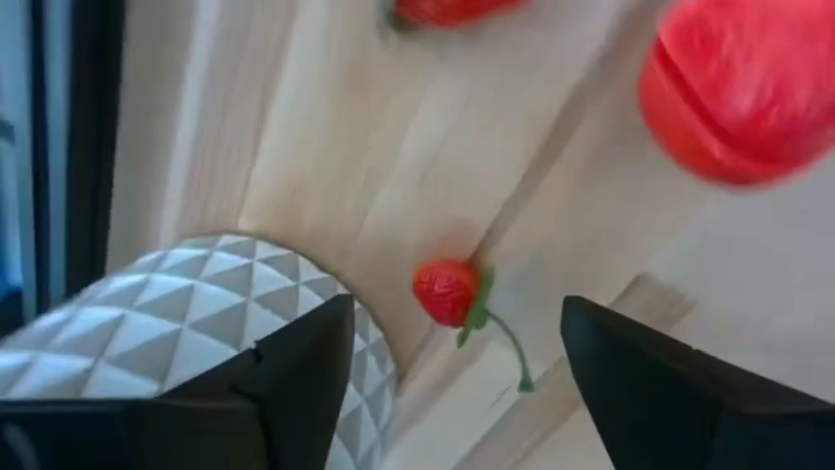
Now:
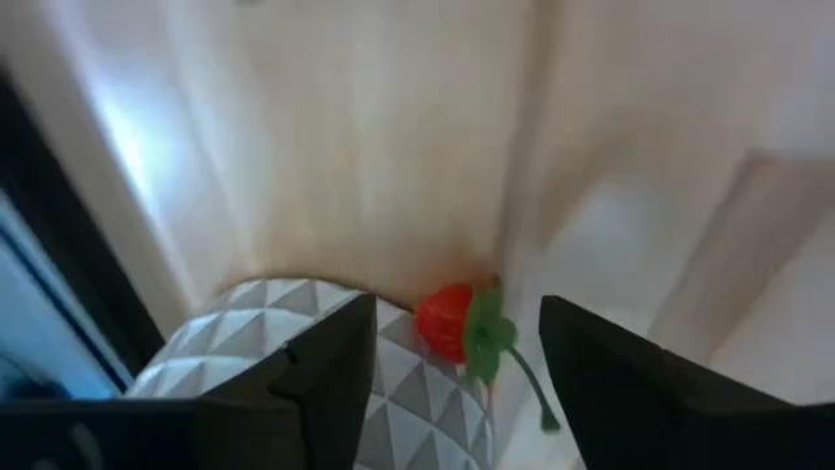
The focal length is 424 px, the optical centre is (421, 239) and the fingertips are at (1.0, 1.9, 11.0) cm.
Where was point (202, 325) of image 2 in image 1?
[188, 255]
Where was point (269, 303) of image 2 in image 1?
[258, 258]
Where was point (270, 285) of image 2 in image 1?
[259, 244]
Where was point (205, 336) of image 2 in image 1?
[193, 265]
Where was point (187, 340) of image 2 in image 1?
[171, 263]
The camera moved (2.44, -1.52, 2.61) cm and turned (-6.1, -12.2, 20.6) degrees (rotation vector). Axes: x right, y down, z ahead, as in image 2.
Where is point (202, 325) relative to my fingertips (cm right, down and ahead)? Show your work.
In image 1: (188, 255)
Lens distortion: small
With the camera's turn undone = (188, 255) rotated by (6.1, 12.2, -20.6) degrees = (305, 270)
Parallax in x = 305 − 202 = 103 px
Pixels from centre = 305 − 421 = -116 px
Depth = (focal length × move right − pixels from centre × move ahead) ÷ parallax = (424 × 2.44 − (-116) × 2.61) ÷ 103 = (1034.56 − (-302.76)) ÷ 103 = 1337.32 ÷ 103 = 13.0 cm
Right of the camera = (x − centre x) × depth ÷ focal length = (202 − 421) × 13.0 ÷ 424 = -6.7 cm
Down from the camera = (y − centre y) × depth ÷ focal length = (325 − 239) × 13.0 ÷ 424 = 2.6 cm
Offset = (right, down, depth) − fingertips = (-6.7, 2.6, 13.0) − (1.0, 1.9, 11.0) = (-7.7, 0.7, 2.0) cm
Between the fingers? no
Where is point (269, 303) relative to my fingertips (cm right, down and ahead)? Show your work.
In image 1: (258, 258)
Lens distortion: small
With the camera's turn undone = (258, 258) rotated by (6.1, 12.2, -20.6) degrees = (362, 251)
Parallax in x = 362 − 269 = 93 px
Pixels from centre = 362 − 421 = -59 px
Depth = (focal length × move right − pixels from centre × move ahead) ÷ parallax = (424 × 2.44 − (-59) × 2.61) ÷ 93 = (1034.56 − (-153.99)) ÷ 93 = 1188.55 ÷ 93 = 12.8 cm
Right of the camera = (x − centre x) × depth ÷ focal length = (269 − 421) × 12.8 ÷ 424 = -4.6 cm
Down from the camera = (y − centre y) × depth ÷ focal length = (303 − 239) × 12.8 ÷ 424 = 1.9 cm
Offset = (right, down, depth) − fingertips = (-4.6, 1.9, 12.8) − (1.0, 1.9, 11.0) = (-5.6, 0.0, 1.8) cm
Between the fingers? no
